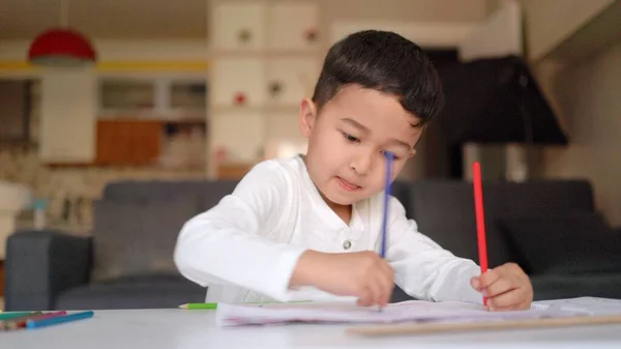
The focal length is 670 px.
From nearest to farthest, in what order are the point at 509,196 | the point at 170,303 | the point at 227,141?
the point at 170,303, the point at 509,196, the point at 227,141

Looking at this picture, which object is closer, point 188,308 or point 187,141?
point 188,308

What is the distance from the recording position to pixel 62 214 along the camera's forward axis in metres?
5.99

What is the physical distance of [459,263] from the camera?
2.87ft

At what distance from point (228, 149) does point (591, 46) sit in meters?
2.63

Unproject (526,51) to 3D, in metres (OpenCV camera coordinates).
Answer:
(1.14, -0.65, 3.52)

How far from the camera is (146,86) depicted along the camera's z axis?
6.13m

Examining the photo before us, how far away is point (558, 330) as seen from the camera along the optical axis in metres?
0.45

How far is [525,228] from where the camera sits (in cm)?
205

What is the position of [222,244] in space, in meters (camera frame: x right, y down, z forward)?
(-0.08, 0.07, 0.62)

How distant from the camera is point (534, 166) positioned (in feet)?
12.0

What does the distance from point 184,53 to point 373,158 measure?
553cm

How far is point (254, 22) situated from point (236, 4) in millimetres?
189

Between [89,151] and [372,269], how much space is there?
5.75m

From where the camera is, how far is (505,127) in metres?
2.83

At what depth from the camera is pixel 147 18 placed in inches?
217

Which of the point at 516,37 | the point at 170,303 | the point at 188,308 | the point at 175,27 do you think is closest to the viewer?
the point at 188,308

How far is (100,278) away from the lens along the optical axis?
85.0 inches

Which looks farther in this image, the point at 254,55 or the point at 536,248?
the point at 254,55

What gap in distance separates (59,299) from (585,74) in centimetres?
231

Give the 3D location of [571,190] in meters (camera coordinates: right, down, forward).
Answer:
(0.95, 0.06, 2.42)

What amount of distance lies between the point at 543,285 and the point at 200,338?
1.16 meters

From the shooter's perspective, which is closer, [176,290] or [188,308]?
[188,308]
